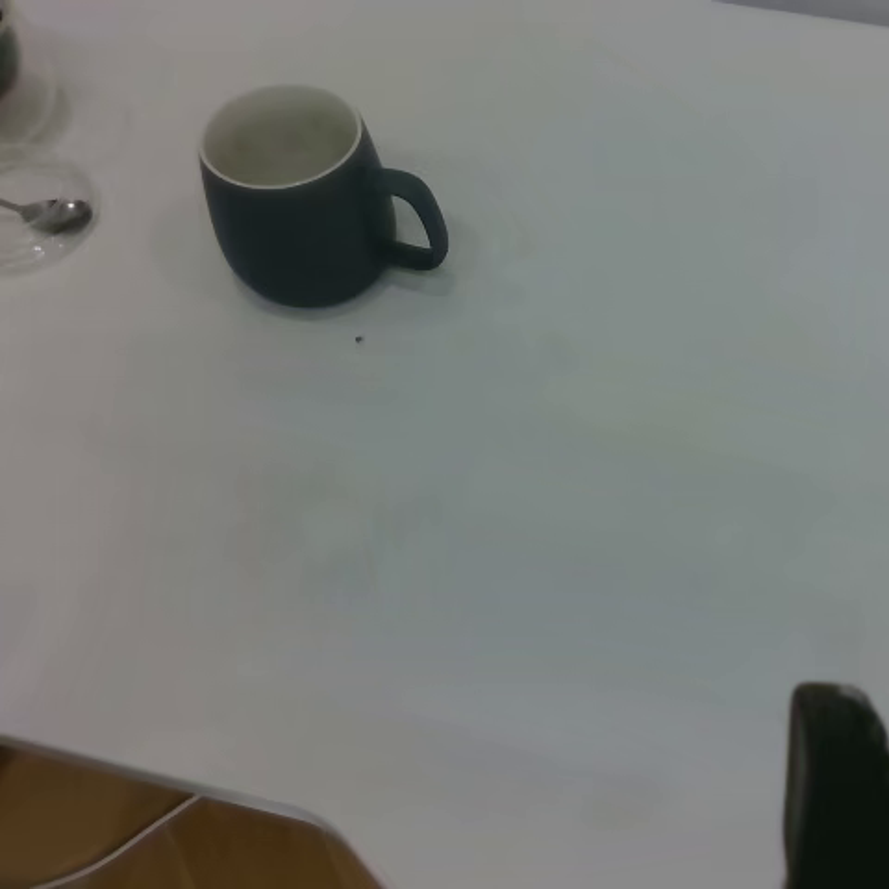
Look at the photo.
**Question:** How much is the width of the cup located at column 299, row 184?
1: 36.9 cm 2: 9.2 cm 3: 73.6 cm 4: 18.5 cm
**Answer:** 2: 9.2 cm

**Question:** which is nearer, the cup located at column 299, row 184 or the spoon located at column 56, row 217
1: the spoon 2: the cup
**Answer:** 2: the cup

